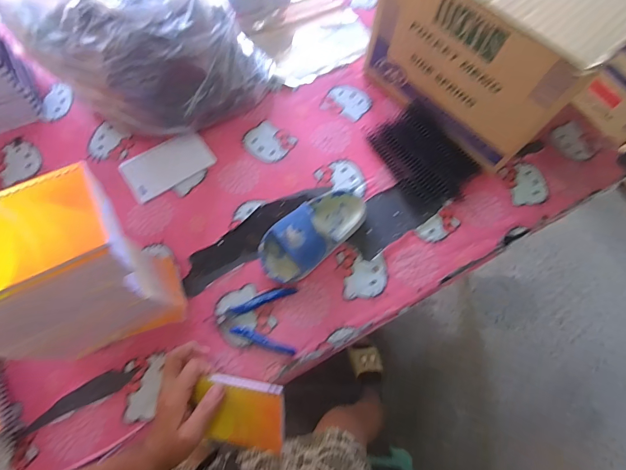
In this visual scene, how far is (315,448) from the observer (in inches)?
23.93

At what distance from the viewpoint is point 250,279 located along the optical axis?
0.49 metres

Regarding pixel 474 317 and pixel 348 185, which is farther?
pixel 474 317

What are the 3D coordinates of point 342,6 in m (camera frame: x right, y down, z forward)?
(0.060, -0.471, 0.702)

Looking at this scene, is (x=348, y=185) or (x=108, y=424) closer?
(x=108, y=424)

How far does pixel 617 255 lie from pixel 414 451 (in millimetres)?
1161

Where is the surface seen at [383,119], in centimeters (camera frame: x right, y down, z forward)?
(12.5, -20.5, 60.5)

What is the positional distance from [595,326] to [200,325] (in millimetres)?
1580

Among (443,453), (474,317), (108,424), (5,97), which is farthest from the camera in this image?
(474,317)

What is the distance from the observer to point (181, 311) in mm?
454

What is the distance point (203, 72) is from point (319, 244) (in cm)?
30.7

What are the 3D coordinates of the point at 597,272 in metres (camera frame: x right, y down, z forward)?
(1.181, 0.157, 1.417)

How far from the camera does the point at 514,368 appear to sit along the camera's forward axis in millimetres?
1278

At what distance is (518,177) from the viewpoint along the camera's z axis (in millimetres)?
573

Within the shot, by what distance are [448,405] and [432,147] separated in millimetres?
1079

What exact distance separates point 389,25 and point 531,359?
128.5 centimetres

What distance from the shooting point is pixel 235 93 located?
55.4 centimetres

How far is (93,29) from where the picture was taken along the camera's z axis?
0.42 m

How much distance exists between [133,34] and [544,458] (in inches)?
65.18

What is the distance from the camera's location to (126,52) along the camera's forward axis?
434 millimetres

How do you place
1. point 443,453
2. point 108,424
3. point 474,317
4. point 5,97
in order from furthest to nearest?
1. point 474,317
2. point 443,453
3. point 5,97
4. point 108,424

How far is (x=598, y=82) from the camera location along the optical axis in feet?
4.83

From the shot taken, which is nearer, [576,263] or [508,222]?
[508,222]
